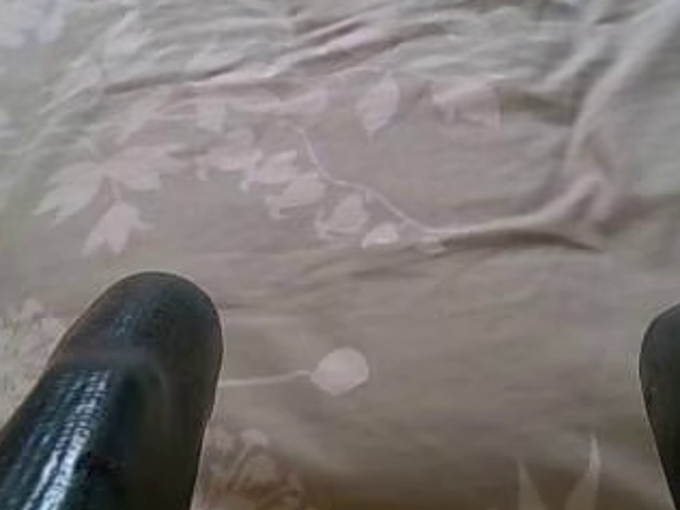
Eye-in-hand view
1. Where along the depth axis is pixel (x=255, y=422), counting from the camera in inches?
13.1
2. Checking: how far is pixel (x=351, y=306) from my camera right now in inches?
13.8
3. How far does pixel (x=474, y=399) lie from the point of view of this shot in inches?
12.5
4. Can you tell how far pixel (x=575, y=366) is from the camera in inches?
12.4
